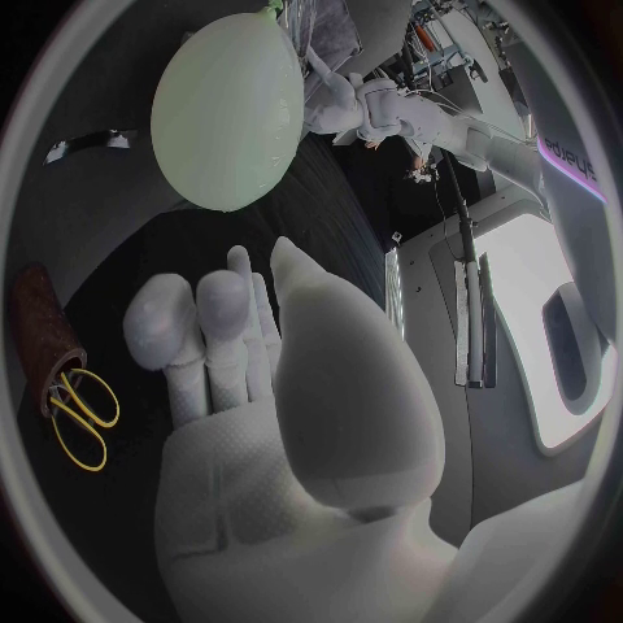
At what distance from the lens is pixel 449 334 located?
135.8 cm

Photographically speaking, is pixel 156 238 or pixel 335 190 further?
pixel 335 190

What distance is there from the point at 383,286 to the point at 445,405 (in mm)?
1567

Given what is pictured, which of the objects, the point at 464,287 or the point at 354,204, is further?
the point at 354,204

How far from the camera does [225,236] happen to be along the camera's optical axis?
28.20 inches

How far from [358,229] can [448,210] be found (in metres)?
1.733

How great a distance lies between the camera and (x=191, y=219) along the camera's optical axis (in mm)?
594

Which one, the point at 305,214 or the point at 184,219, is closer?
the point at 184,219

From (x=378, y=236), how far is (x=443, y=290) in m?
1.518

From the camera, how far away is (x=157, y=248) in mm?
472

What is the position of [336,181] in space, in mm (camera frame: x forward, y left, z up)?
(2104, -406, 1414)

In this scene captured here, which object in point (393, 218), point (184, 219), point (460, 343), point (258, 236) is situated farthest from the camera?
point (393, 218)

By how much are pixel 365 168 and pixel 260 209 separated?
2.329m

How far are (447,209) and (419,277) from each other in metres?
1.274

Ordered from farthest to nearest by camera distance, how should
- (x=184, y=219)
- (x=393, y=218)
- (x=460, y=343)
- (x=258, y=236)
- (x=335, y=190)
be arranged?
(x=393, y=218), (x=335, y=190), (x=258, y=236), (x=184, y=219), (x=460, y=343)

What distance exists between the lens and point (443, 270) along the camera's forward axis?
71.49 inches

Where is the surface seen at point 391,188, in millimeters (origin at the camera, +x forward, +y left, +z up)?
(2404, -1384, 1606)

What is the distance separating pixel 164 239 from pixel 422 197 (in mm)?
3274

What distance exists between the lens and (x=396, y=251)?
9.193 ft

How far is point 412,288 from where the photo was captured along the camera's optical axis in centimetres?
206.1

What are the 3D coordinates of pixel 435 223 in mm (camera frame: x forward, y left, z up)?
(2397, -2223, 1208)

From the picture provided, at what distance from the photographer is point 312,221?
1347 millimetres

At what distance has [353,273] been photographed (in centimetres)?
168.9
